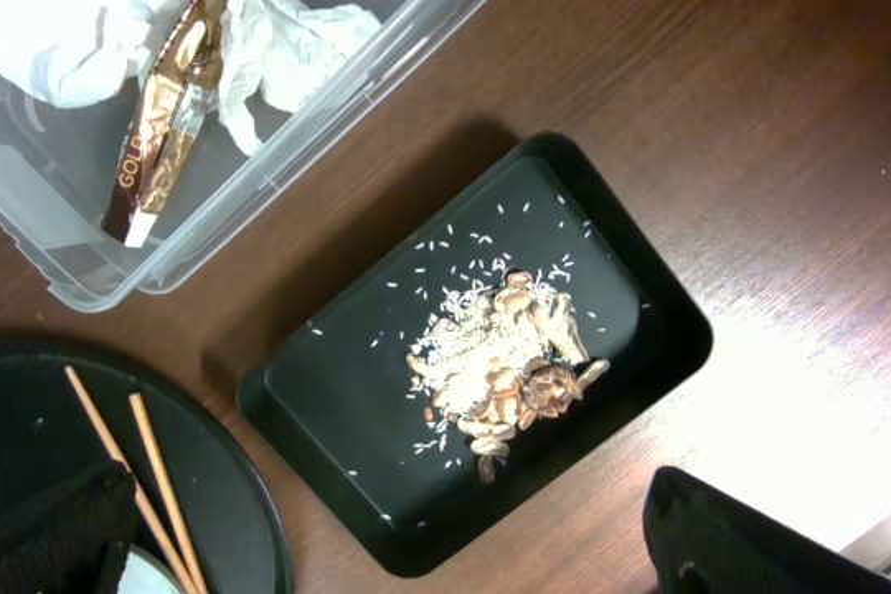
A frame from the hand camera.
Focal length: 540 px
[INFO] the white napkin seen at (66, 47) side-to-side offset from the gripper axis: left by 19 centimetres
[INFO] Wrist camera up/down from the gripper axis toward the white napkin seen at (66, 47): up
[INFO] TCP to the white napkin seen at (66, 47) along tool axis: 28 centimetres
